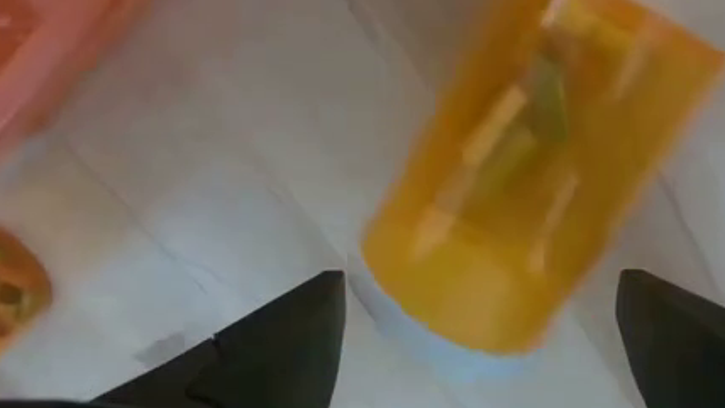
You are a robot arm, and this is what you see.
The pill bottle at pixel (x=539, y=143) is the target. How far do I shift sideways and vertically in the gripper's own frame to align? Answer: 12 millimetres right, 25 millimetres up
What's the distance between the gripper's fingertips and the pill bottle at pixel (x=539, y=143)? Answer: 33 millimetres
